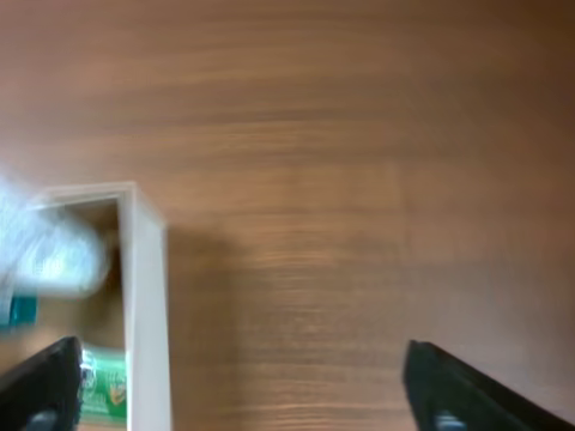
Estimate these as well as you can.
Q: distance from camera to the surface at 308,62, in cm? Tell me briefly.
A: The range from the camera to the surface at 308,62 is 42.7 cm.
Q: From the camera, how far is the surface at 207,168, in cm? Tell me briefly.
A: From where the picture was taken, the surface at 207,168 is about 38.6 cm away.
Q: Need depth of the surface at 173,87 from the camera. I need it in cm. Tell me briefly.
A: The distance between the lens and the surface at 173,87 is 41.2 cm.
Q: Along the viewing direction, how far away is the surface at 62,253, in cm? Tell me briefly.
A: Along the camera's viewing axis, the surface at 62,253 is 25.2 cm out.
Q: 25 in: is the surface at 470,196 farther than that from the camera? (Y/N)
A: N
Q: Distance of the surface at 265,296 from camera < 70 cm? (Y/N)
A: Y
